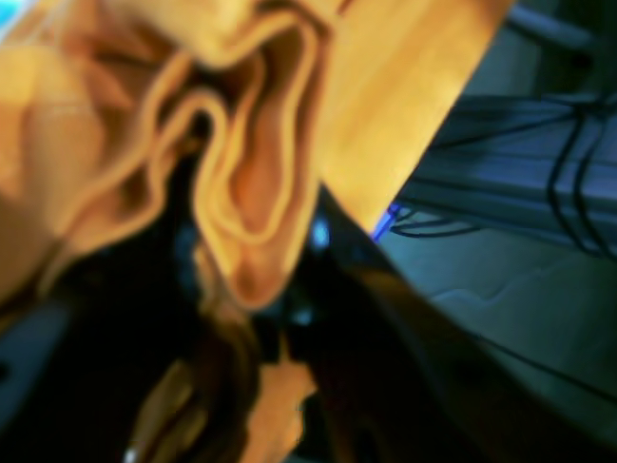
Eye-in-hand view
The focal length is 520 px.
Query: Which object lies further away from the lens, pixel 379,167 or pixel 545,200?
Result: Pixel 545,200 is deeper.
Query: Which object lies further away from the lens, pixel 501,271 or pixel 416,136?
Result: Pixel 501,271 is deeper.
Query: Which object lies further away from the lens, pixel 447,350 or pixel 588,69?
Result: Pixel 588,69 is deeper.
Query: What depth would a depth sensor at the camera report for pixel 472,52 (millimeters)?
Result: Estimated at 206 mm.
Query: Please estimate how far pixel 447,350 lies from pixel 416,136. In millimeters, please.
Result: approx 148 mm
